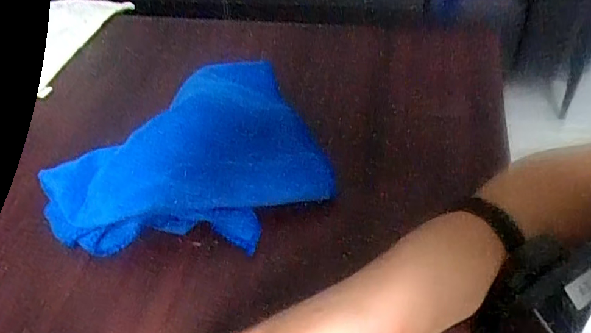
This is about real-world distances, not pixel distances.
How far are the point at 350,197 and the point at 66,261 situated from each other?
21.8cm

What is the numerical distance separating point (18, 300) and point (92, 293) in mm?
51

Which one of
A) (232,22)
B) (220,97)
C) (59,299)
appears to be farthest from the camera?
(232,22)

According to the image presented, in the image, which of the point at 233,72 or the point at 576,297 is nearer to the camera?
the point at 576,297

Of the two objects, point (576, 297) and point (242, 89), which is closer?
point (576, 297)

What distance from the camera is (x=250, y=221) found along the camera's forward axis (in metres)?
0.356

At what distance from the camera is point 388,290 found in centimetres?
21.5

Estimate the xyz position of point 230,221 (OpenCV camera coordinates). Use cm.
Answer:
(-4.8, 4.1, 35.7)

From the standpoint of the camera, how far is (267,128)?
394mm

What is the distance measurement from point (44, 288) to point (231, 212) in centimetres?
14.6

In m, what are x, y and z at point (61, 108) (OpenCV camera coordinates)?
(-0.246, -0.061, 0.510)

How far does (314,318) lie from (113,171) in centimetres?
23.3

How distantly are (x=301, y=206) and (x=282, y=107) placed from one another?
0.104 meters

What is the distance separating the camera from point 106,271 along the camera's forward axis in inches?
14.20

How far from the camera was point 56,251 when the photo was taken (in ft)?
1.213

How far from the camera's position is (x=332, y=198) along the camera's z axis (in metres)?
0.367

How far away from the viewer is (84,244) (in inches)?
14.07

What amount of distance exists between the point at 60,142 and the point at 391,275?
1.294ft

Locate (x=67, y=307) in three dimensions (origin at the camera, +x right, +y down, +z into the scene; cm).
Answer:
(-16.0, 9.9, 34.1)

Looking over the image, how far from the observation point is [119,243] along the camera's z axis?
367 millimetres

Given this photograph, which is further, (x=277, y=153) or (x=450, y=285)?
(x=277, y=153)

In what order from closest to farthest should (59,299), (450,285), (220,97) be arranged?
(450,285) → (59,299) → (220,97)

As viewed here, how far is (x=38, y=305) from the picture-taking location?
1.122 ft
